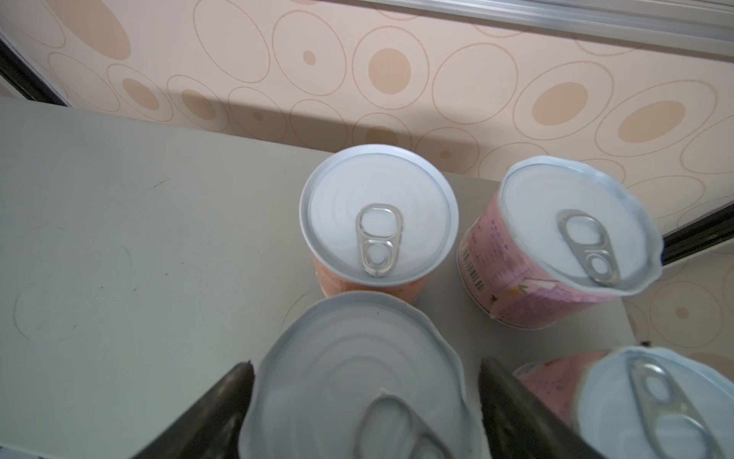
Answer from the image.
> What is the depth gap between the gripper fingertips and the orange-labelled can at 377,222, along the approach direction only?
~4.6 centimeters
> For the orange-labelled can at 377,222, what's the left/right correction for the gripper?
0.7 centimeters right
> Operator here: in the gripper camera, should I jog up or down to aim at the orange-labelled can at 377,222?
up
